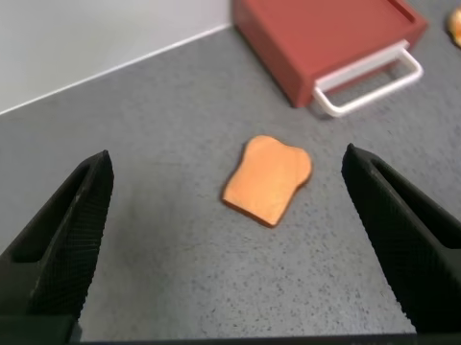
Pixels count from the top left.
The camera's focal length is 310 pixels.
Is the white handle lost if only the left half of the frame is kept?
yes
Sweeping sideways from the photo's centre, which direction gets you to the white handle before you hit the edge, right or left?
right
